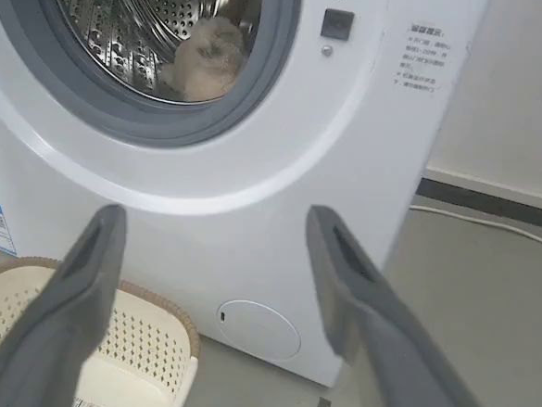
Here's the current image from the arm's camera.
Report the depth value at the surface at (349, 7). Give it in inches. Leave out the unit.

14.1

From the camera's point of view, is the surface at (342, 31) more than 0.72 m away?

No

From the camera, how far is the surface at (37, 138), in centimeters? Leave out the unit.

53.9

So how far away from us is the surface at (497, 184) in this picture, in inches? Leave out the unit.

37.9

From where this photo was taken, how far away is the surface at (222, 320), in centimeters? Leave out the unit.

60.5

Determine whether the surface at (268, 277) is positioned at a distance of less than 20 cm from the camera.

No

